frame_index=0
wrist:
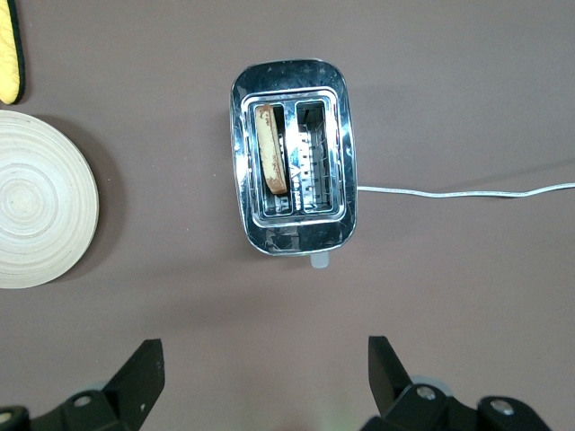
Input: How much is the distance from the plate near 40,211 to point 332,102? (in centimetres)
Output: About 54.4 cm.
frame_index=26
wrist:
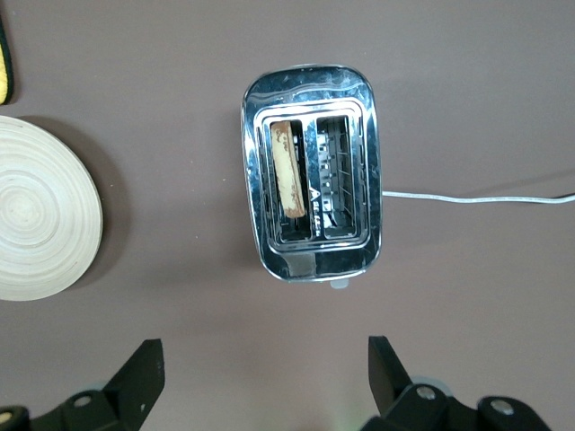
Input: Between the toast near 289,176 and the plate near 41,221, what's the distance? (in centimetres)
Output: About 48.3 cm.
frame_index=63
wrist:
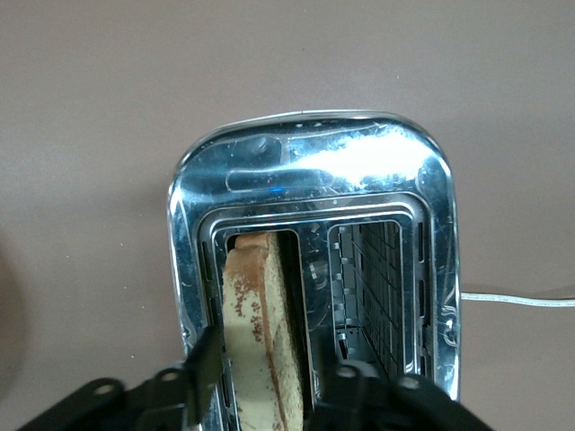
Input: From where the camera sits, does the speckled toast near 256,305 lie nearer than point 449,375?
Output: Yes.
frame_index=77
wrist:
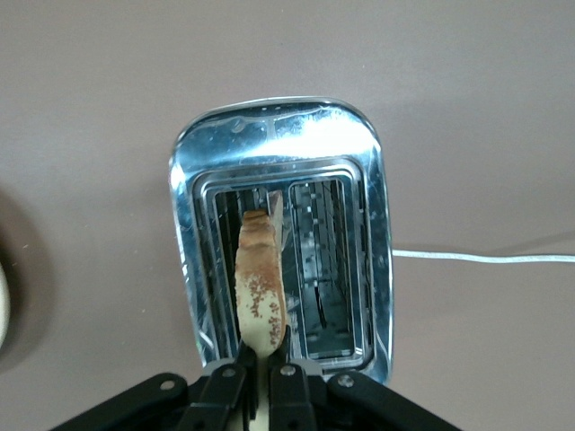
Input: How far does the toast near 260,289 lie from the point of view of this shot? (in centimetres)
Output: About 14.0 cm.
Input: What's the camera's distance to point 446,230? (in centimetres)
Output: About 43.0 cm.
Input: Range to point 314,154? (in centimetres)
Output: About 23.2 cm.
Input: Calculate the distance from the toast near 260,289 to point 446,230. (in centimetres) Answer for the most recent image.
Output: About 35.6 cm.
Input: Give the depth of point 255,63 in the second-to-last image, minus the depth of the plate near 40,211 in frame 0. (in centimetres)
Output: -28.4 cm.
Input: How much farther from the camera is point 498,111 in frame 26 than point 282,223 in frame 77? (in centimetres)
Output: 30.2 cm.
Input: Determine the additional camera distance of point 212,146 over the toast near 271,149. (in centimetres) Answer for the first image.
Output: About 22.4 cm.
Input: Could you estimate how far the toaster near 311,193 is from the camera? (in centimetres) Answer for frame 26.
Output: About 40.0 cm.
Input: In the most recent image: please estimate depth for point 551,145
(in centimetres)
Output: About 40.8 cm.
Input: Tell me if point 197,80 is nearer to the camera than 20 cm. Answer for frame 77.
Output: No.
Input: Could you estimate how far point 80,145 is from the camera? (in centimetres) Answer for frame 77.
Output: About 40.6 cm.
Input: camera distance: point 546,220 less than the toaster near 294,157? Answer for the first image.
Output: No.
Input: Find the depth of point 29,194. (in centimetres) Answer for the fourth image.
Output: About 41.7 cm.
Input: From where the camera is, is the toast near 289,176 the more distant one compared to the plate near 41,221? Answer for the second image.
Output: No.
